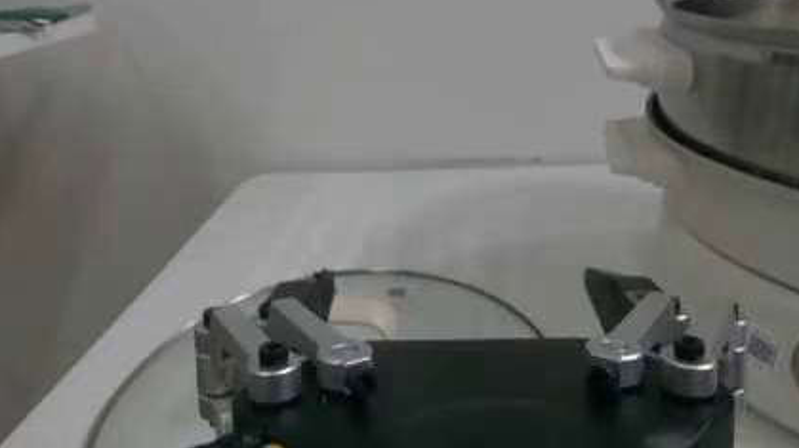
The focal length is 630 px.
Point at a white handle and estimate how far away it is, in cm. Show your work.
Location: (641, 58)
Endpoints: (601, 60), (691, 60)
Apparent size = 691 − 601 = 90 px
True size ≈ 4.8 cm
Distance = focal length × true size ÷ apparent size = 630 × 4.8 ÷ 90 = 33.6 cm
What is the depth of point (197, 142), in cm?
75.2
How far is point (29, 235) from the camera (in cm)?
82.1
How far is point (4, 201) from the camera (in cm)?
80.7
